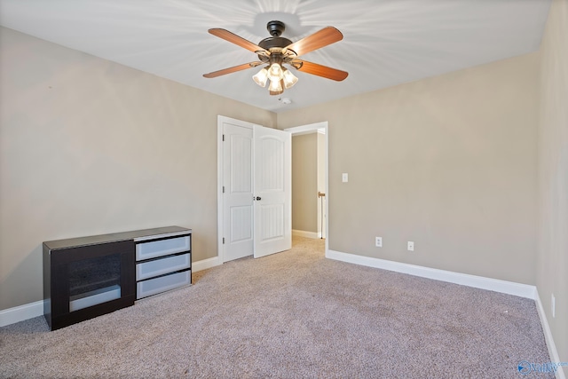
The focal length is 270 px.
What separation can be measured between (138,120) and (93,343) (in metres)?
2.18

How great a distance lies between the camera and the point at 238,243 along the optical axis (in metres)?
4.09

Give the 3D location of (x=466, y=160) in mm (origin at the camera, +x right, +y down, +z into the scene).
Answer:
(2025, -325, 2973)

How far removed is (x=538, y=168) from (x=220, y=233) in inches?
145

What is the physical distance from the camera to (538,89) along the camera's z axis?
2582 millimetres

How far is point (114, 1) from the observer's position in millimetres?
1857

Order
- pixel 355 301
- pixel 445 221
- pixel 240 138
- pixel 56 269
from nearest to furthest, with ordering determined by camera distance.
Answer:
pixel 56 269 → pixel 355 301 → pixel 445 221 → pixel 240 138

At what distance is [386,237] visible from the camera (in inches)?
141

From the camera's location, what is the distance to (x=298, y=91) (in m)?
3.71

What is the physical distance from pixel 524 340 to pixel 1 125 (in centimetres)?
437

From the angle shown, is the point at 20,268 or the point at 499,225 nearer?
the point at 20,268

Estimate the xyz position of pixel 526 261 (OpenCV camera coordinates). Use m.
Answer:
(2.43, 0.72, 2.68)

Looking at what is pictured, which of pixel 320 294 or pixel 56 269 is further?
pixel 320 294

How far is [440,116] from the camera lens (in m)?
3.14

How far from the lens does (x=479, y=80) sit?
2.88 m

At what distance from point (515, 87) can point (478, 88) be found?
0.30 m

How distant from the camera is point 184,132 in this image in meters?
3.45

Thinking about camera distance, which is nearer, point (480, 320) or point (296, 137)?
point (480, 320)

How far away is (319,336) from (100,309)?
1.90 metres

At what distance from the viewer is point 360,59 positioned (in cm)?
271

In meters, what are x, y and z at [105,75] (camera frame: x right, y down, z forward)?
(-1.83, -1.17, 2.74)

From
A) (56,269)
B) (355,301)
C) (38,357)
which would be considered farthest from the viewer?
(355,301)

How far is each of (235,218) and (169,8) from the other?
274 centimetres
